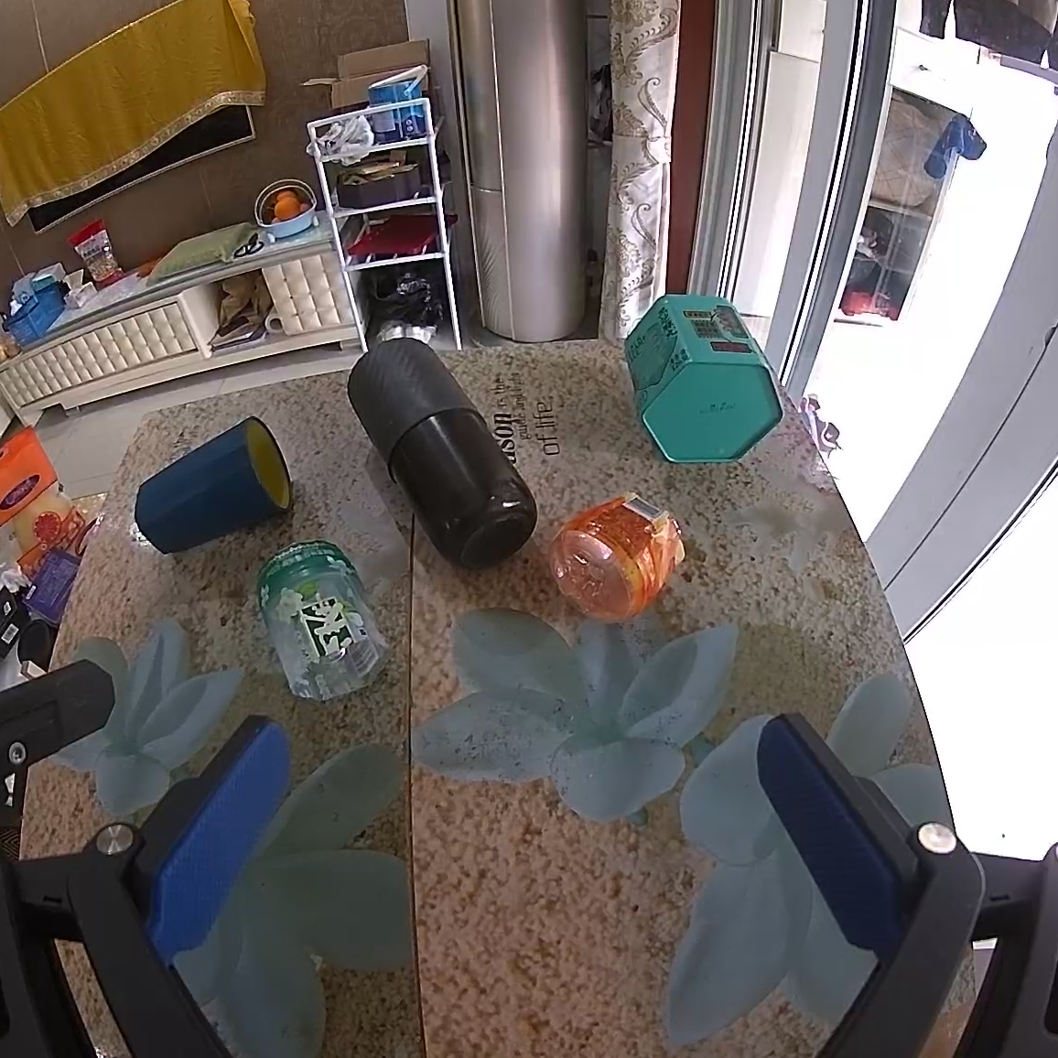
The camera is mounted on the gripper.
1. Trimming the picture from its right side, which would disappear sooner: the orange jar or the black flask?
the orange jar
2. Suppose I rotate this shot 90° counterclockwise to make it portrait. Will the orange jar sit lower or higher in the frame than the black flask?
higher
